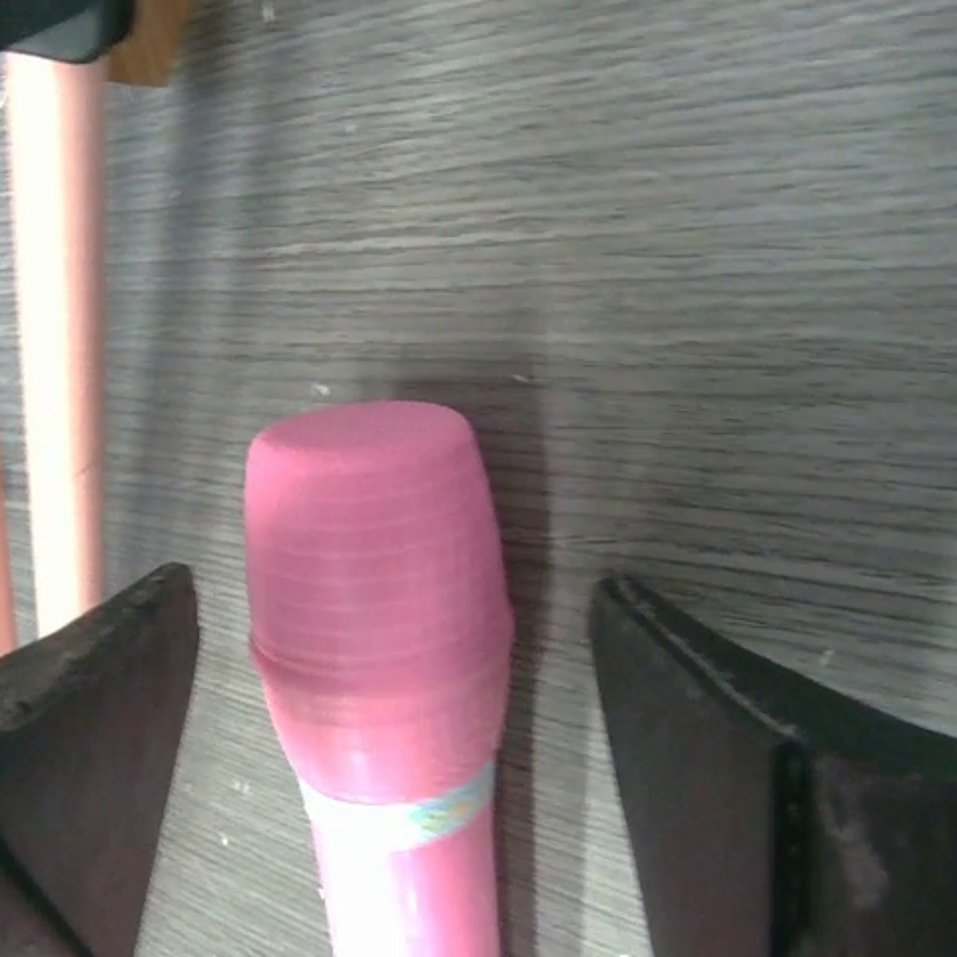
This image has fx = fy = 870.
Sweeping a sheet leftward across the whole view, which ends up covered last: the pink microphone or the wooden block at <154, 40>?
the wooden block

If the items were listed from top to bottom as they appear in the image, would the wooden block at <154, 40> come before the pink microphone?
yes

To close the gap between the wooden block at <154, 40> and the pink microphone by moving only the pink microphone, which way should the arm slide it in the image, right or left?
left

